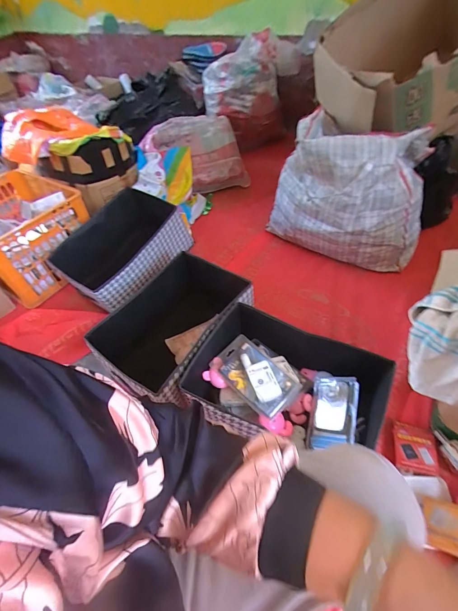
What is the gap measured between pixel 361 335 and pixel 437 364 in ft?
1.298

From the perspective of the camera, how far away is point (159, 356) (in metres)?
0.989

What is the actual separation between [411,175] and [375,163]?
0.710ft

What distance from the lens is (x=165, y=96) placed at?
5.128ft

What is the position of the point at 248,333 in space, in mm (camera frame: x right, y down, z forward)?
(55, 78, 846)

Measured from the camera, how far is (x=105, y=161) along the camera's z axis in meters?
1.222

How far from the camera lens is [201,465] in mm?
250

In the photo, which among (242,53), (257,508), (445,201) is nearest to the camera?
(257,508)

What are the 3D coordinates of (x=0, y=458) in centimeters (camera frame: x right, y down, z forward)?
(-9.8, 6.6, 13.0)

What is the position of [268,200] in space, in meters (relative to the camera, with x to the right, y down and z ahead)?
(0.185, -0.486, 1.400)

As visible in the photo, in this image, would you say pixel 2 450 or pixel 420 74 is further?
pixel 420 74

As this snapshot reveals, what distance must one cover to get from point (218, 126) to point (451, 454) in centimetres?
149.1

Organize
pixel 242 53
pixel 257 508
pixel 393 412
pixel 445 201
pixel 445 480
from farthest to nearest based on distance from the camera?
pixel 242 53 > pixel 445 201 > pixel 393 412 > pixel 445 480 > pixel 257 508

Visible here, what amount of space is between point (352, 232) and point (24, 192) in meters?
1.454

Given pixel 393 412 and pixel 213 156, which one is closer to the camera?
pixel 393 412

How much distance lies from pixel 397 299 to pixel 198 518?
1021 millimetres

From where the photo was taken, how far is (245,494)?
0.765ft

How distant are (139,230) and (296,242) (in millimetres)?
616

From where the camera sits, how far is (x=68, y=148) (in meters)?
1.179

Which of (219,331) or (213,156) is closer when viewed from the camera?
(219,331)

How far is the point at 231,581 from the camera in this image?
0.970 ft

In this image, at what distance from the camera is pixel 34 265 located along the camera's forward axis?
1.122m

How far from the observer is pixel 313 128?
906 mm
